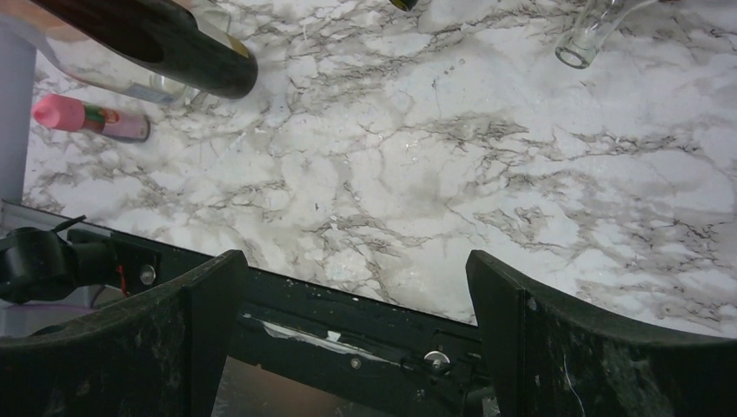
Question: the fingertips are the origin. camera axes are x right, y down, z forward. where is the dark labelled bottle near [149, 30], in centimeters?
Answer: (-20.5, -19.0, 20.6)

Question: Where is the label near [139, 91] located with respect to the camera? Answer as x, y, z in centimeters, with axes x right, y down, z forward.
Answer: (-28.1, -14.5, 45.4)

